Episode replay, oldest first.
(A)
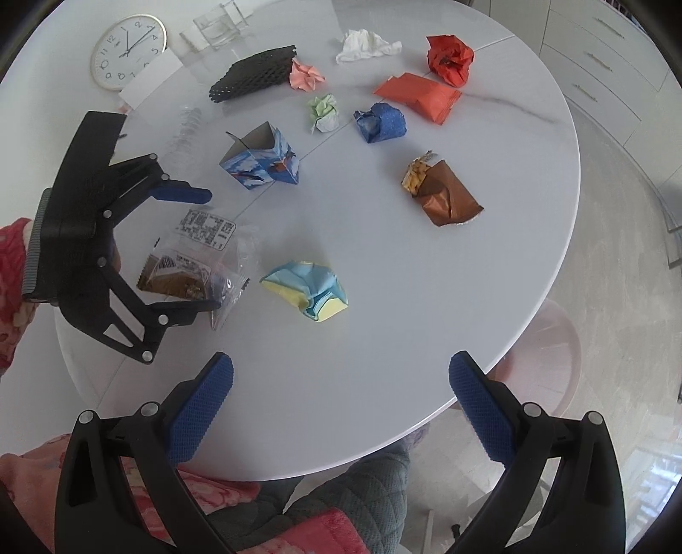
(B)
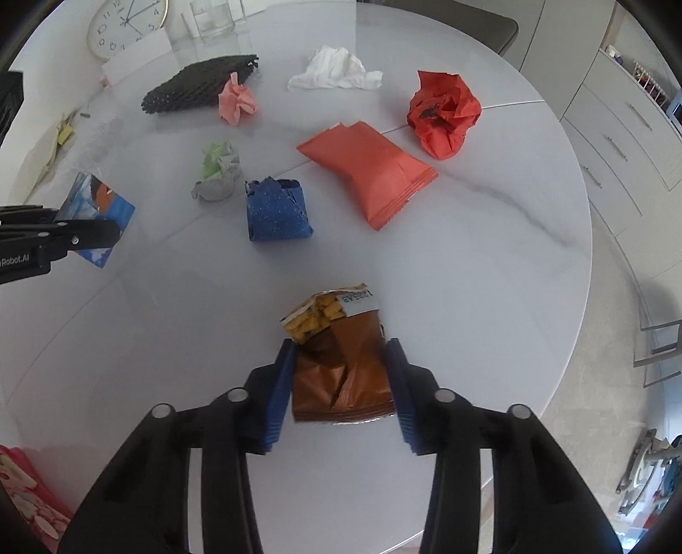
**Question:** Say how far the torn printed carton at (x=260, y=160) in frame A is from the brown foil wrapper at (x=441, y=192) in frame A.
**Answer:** about 5.9 inches

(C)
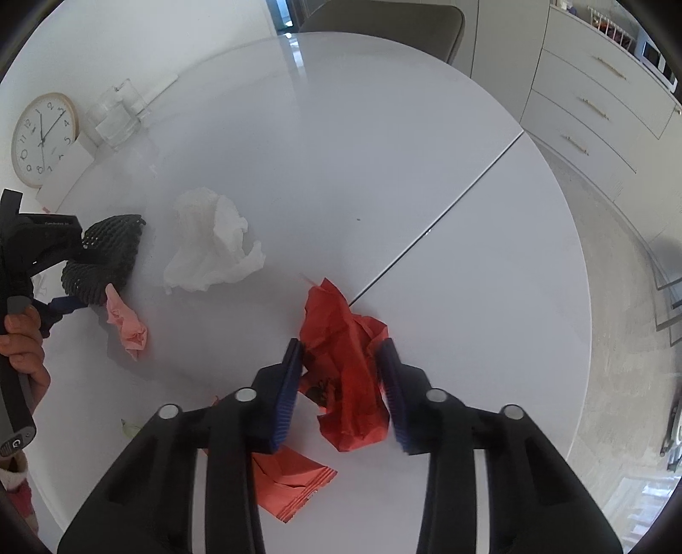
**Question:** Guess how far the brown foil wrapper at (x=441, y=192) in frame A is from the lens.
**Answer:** about 6.9 inches

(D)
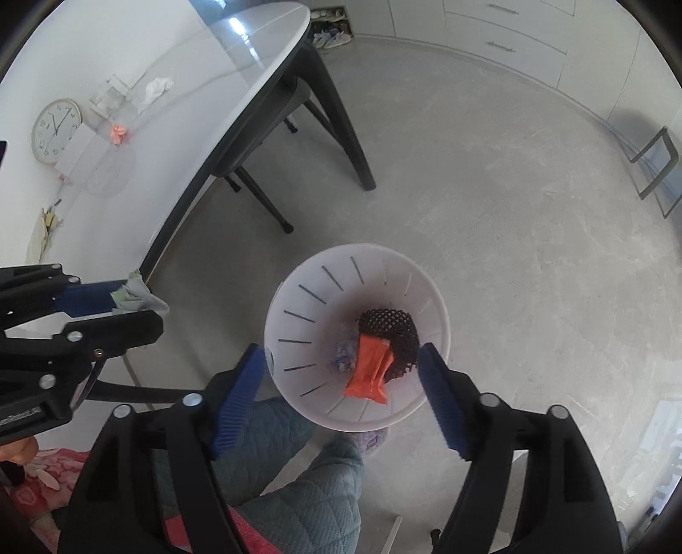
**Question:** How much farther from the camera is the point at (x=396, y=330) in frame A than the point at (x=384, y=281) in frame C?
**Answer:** 0.9 inches

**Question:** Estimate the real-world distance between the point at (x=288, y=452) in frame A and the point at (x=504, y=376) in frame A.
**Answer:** about 22.3 inches

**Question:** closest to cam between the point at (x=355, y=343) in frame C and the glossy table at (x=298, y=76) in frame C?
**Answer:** the point at (x=355, y=343) in frame C

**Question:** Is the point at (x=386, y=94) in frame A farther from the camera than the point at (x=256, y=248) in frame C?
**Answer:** yep

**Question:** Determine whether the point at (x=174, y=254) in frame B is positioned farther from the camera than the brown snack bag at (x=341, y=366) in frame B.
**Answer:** yep

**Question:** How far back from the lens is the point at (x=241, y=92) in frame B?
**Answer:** about 7.0 inches

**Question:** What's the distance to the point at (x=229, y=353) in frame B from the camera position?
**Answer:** about 5.0 inches

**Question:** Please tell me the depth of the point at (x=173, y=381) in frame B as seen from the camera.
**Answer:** about 4.8 inches

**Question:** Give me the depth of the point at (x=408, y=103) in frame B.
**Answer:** about 7.7 inches

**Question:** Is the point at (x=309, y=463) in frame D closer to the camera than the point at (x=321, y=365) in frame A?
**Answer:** nope

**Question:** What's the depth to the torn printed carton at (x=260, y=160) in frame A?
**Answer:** about 7.9 inches

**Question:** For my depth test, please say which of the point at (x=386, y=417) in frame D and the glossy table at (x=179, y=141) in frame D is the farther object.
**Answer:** the point at (x=386, y=417) in frame D

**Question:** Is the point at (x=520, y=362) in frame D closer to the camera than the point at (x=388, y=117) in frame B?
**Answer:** nope

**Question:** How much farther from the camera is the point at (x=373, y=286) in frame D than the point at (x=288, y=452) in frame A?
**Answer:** 11.4 inches

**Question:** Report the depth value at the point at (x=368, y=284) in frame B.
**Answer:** about 5.5 inches

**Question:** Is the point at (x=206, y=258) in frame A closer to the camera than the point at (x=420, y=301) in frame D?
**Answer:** yep

